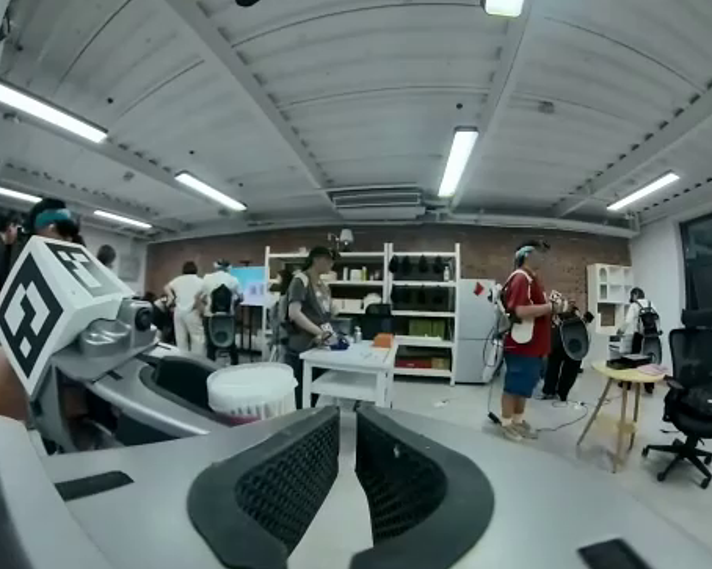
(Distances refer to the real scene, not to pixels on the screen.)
Input: How far is the point at [275, 184] from the point at [345, 204]?
Output: 1.15 meters.
Input: Between the point at [171, 188] and the point at [156, 212], how much farther out is the latter?
Output: 0.87 meters.
Input: I'd like the distance from the camera to the point at [413, 232].
Output: 3.96 meters.
Input: how far away is the point at [156, 212] from the point at [140, 151]
Output: 2.48 meters.
